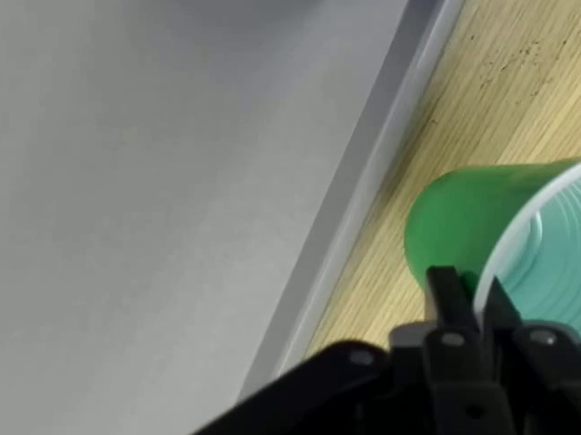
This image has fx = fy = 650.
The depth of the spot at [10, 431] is 34.9cm.
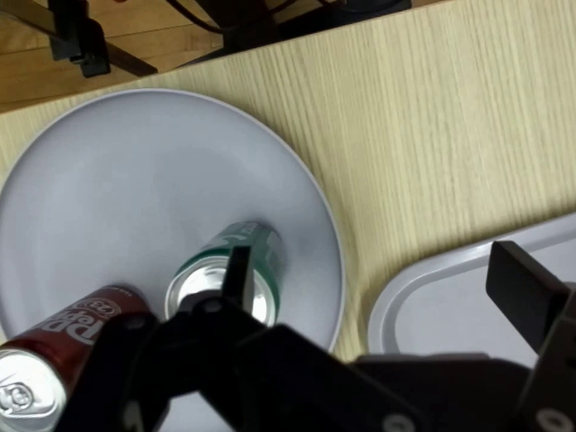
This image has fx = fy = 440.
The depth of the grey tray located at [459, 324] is 30.9cm.
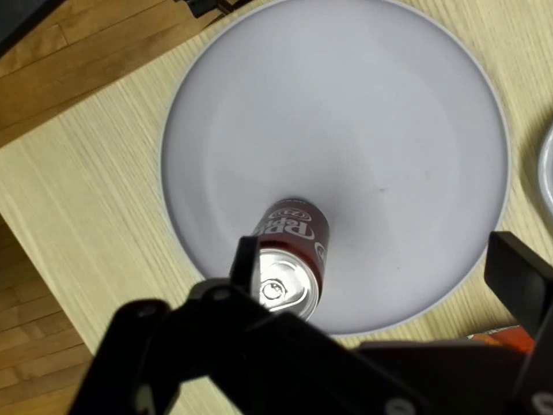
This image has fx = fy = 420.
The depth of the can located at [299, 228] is 27.3cm.
